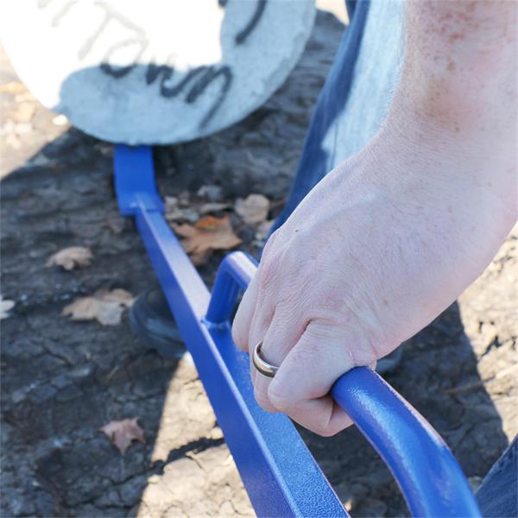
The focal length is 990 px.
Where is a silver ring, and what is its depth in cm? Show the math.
Pixel: (262, 363)
Endpoints: (254, 348), (271, 376)
Apparent span = sqrt((271 - 254)^2 + (376 - 348)^2) = 33 px
Physical span ≈ 1.8 cm
Depth = focal length * physical span / apparent span = 990 * 1.8 / 33 = 54.0 cm
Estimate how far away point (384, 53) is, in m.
0.84
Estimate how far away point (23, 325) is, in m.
1.12
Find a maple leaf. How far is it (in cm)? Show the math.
Pixel: (100, 306)
Endpoints: (61, 313), (133, 300)
Apparent span = sqrt((133 - 61)^2 + (313 - 300)^2) = 73 px
Physical span ≈ 8.6 cm
Depth = focal length * physical span / apparent span = 990 * 8.6 / 73 = 116.6 cm
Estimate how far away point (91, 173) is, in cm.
148.4
